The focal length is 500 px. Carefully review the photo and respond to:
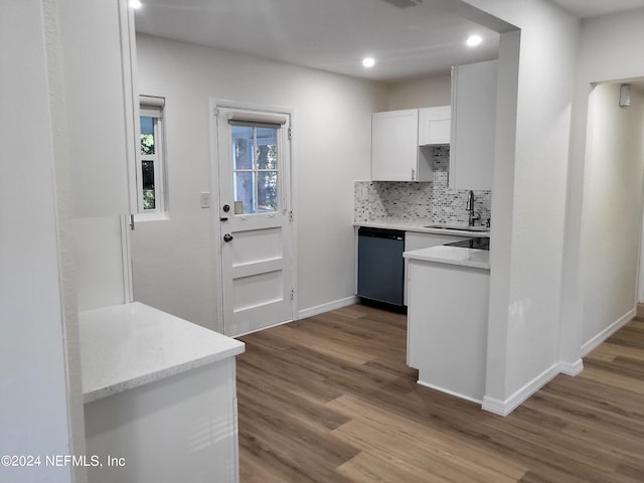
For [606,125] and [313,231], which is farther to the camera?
[313,231]

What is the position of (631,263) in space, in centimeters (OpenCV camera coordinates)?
(301, 21, 486)

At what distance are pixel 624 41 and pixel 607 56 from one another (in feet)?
0.41

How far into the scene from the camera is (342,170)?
532 centimetres

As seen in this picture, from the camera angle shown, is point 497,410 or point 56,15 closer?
point 56,15

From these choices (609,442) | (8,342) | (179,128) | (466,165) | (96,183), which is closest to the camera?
(8,342)

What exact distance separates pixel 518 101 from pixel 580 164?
94cm

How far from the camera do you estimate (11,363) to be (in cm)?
99

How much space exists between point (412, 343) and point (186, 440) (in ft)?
7.18

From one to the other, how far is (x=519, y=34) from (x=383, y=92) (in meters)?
2.96

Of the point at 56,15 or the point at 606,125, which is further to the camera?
the point at 606,125

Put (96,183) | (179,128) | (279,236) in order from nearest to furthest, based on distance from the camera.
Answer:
(96,183) < (179,128) < (279,236)

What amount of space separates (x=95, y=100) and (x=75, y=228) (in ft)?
2.48

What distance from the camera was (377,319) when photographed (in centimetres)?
506

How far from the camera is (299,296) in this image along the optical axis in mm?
5043

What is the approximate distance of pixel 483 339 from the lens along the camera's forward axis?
312cm

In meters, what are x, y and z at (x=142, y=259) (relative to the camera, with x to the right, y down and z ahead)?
(-1.37, 0.13, 3.80)

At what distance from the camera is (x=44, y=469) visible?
104cm

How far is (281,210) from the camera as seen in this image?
4.80 meters

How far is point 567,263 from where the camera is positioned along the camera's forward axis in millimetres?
3562

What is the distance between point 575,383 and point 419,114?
2956 millimetres

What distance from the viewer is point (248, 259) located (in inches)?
180

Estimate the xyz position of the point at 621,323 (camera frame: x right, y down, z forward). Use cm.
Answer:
(285, 78, 476)
